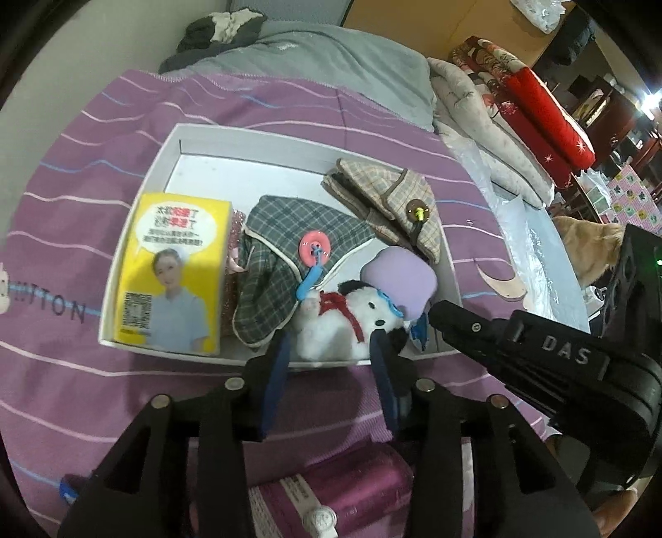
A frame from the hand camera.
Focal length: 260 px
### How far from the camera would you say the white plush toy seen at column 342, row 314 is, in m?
0.162 metres

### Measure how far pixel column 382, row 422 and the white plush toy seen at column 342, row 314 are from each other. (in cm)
8.7 centimetres

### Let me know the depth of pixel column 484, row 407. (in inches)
2.5 inches

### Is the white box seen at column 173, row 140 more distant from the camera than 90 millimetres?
yes

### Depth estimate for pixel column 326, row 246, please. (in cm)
16.9 centimetres

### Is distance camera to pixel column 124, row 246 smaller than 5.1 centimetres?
no

